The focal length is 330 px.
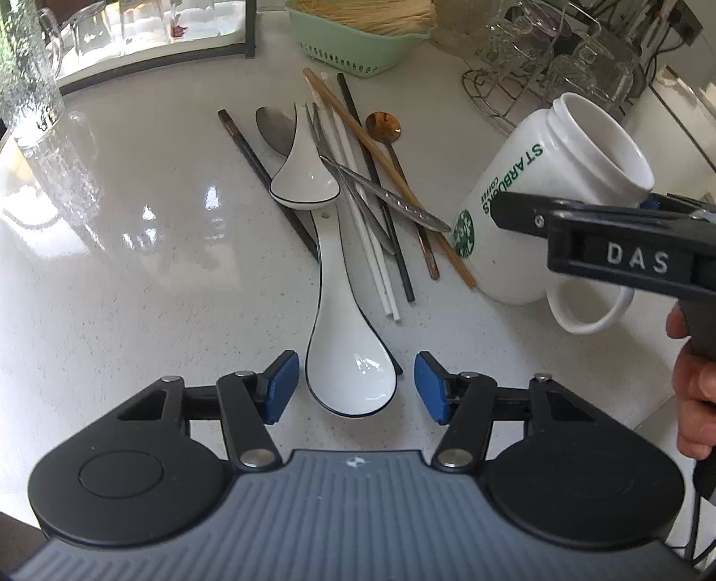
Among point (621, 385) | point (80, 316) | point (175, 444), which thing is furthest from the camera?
point (621, 385)

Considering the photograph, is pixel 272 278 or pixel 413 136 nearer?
pixel 272 278

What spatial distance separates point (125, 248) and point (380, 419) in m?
0.19

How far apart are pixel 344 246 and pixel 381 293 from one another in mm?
37

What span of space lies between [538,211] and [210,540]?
15.4 centimetres

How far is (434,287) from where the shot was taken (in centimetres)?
21.1

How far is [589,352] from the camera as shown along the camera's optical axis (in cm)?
21.4

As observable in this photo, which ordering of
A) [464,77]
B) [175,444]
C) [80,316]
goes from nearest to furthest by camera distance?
1. [175,444]
2. [80,316]
3. [464,77]

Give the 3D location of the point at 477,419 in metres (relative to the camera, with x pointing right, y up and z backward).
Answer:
(0.030, -0.034, -0.074)

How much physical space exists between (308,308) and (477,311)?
0.355ft

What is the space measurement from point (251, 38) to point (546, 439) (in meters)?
0.40

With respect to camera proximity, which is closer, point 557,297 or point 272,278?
point 557,297

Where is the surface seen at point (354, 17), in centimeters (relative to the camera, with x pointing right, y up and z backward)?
(-0.3, 26.4, -25.8)

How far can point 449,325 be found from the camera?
0.20 m

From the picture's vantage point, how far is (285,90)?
0.28m

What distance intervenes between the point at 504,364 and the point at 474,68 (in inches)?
15.26

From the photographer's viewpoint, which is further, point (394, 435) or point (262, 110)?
point (262, 110)

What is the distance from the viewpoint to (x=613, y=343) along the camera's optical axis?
0.22 meters

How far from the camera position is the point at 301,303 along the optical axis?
0.623 ft

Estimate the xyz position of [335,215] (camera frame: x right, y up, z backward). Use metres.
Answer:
(-0.013, 0.042, -0.210)

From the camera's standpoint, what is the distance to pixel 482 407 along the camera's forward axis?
0.08 m

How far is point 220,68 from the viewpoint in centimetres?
28.1

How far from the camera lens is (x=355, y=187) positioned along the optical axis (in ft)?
0.76
